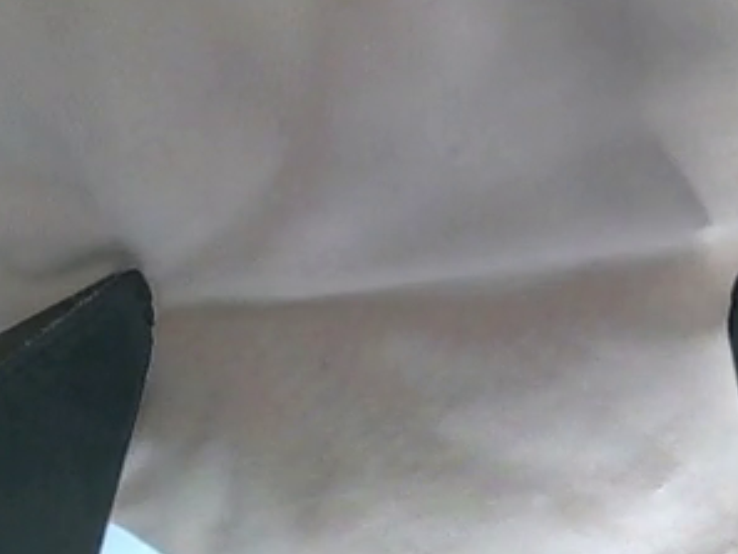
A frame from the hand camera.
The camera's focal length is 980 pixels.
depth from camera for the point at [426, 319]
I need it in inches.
6.8 in

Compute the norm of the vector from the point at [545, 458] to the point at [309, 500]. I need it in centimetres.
4.5 cm

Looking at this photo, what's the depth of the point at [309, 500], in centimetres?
19.0 cm

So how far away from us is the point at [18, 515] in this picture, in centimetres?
11.0 cm

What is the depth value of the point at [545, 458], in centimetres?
18.6 cm

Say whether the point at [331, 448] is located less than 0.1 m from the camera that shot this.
no

